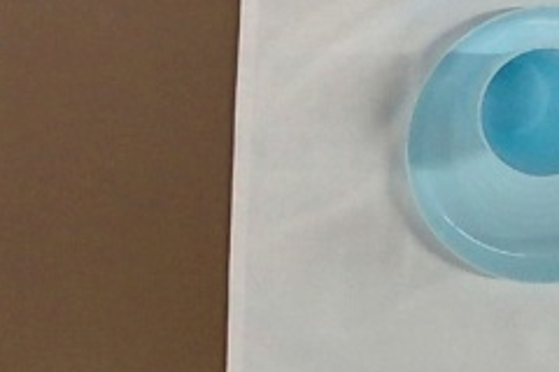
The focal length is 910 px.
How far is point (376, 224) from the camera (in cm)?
61.7
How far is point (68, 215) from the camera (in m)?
0.623
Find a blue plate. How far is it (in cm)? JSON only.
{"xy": [548, 140], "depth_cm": 57.9}
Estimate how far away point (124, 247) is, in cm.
62.5
